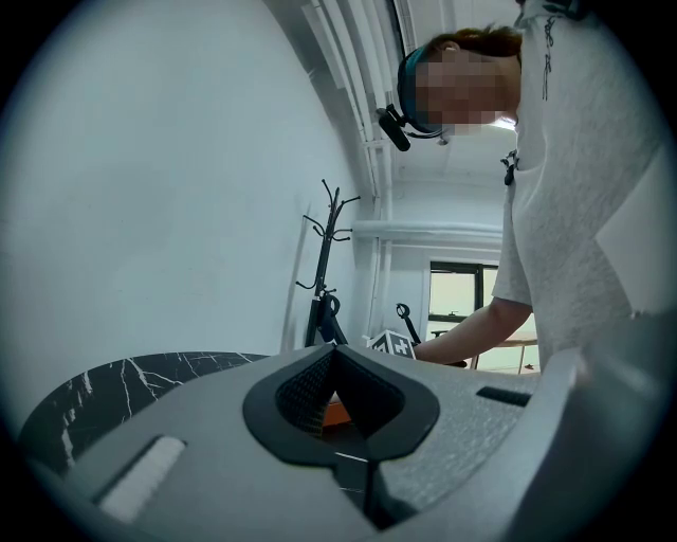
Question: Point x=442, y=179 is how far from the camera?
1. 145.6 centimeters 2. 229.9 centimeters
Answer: 2. 229.9 centimeters

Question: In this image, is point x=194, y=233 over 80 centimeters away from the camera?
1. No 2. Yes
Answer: 1. No

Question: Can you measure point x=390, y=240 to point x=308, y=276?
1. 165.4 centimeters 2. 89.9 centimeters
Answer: 1. 165.4 centimeters

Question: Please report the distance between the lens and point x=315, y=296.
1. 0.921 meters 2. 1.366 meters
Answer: 1. 0.921 meters

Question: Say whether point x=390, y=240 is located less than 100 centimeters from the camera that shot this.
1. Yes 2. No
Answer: 2. No

